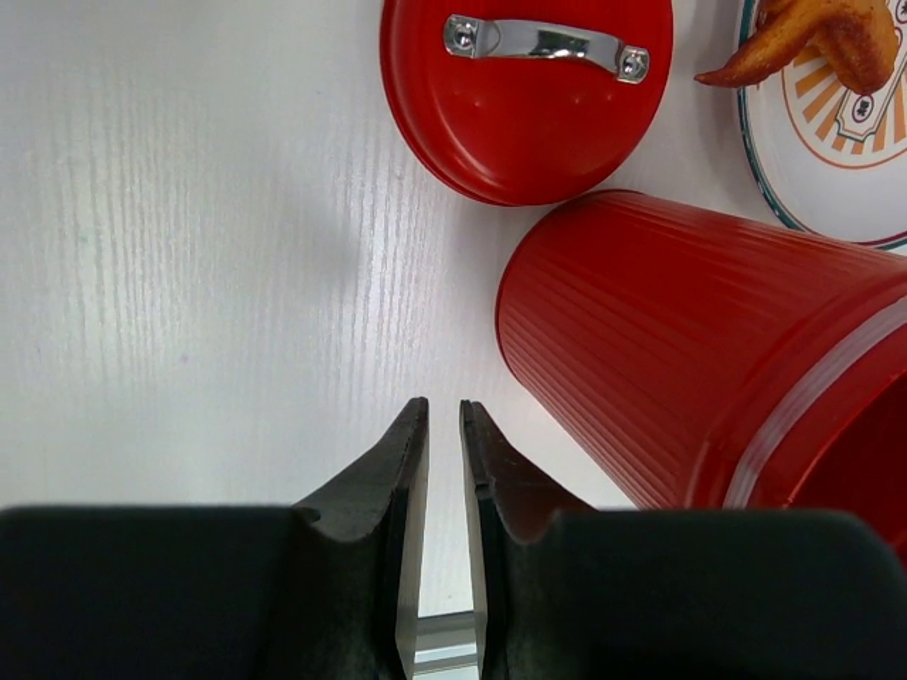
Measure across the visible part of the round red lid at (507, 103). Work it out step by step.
True size ≈ 10.2 cm
Opposite edges: (389, 103), (659, 103)
Size in pixels = 659 - 389 = 270 px
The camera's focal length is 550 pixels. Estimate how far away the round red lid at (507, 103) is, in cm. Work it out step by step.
Distance from the camera = focal length × true size / size in pixels = 550 × 10.2 / 270 = 20.8 cm
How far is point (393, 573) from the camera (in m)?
0.06
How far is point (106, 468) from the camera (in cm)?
21.7
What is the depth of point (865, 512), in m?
0.14
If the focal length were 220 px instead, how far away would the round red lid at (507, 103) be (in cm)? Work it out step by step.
Distance from the camera = focal length × true size / size in pixels = 220 × 10.2 / 270 = 8.3 cm
